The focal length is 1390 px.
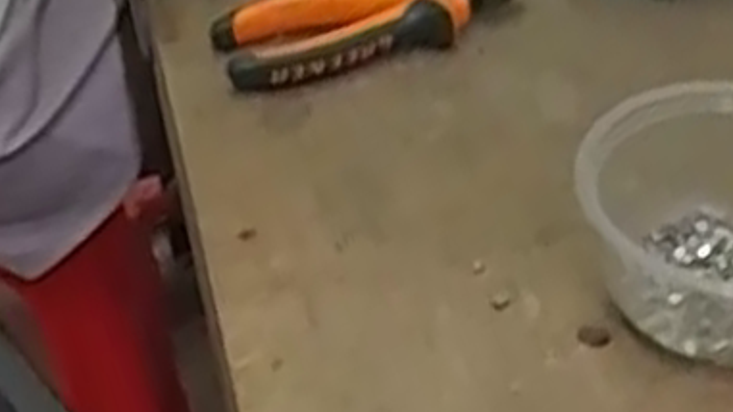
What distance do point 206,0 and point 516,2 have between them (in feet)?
0.516

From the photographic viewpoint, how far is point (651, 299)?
0.528m

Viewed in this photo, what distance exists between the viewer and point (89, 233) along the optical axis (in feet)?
3.345

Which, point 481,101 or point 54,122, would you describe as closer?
point 481,101

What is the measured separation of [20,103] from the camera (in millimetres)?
915

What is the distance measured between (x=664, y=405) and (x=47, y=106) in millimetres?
546

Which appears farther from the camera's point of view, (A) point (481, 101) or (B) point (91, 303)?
(B) point (91, 303)

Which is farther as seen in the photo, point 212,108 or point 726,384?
point 212,108

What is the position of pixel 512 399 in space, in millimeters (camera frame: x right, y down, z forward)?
(54, 71, 510)

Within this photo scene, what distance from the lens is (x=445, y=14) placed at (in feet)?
2.162

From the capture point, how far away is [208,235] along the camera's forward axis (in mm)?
579

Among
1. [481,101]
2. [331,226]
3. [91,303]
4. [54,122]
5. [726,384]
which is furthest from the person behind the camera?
[91,303]

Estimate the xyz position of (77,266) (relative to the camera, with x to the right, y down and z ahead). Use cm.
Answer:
(-21.7, 4.6, 104.6)

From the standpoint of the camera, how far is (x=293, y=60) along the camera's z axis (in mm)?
635

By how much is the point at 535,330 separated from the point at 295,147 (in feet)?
0.473

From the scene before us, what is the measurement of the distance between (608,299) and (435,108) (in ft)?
0.450

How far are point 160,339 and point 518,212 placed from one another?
2.046ft

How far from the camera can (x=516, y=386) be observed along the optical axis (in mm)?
516

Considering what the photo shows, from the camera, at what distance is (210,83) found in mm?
652

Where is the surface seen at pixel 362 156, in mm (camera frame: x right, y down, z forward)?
(-2, -21, 605)

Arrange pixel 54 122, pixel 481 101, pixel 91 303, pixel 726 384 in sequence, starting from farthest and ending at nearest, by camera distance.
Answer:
pixel 91 303 > pixel 54 122 > pixel 481 101 > pixel 726 384

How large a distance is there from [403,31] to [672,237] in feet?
0.570

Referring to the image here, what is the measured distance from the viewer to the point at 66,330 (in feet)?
3.599
